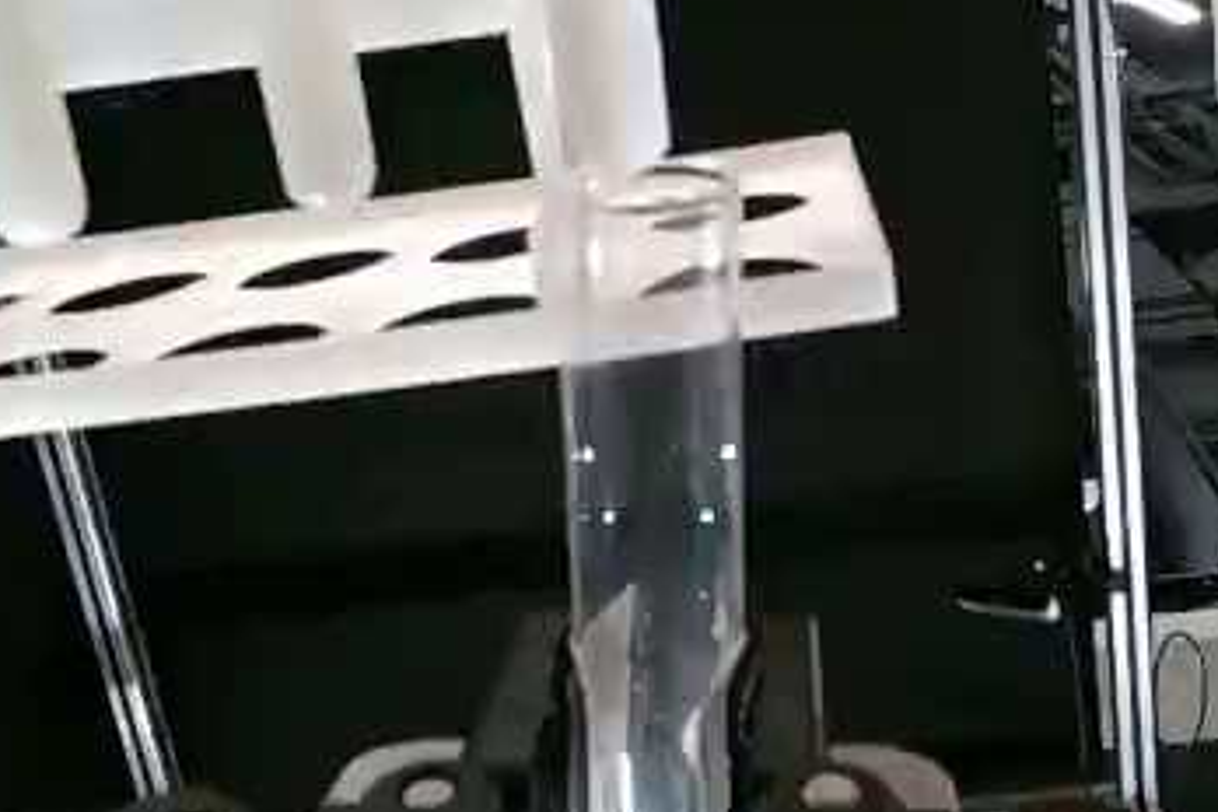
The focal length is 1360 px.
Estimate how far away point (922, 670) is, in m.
1.56
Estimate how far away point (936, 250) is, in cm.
144.0
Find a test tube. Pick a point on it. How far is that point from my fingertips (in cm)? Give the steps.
Where the fingertips would meet: at (672, 680), depth ~ 15.6 cm
Test tube: at (635, 246), depth ~ 12.7 cm
Forward = object depth - fingertip depth = 12.7 - 15.6 = -2.9 cm
Right of the fingertips ~ -0.2 cm
Down from the fingertips ~ -5.0 cm
Distance = sqrt(forward**2 + right**2 + down**2) = sqrt((-2.9)**2 + (-0.2)**2 + (-5.0)**2) = 5.8 cm
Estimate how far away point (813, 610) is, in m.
1.55
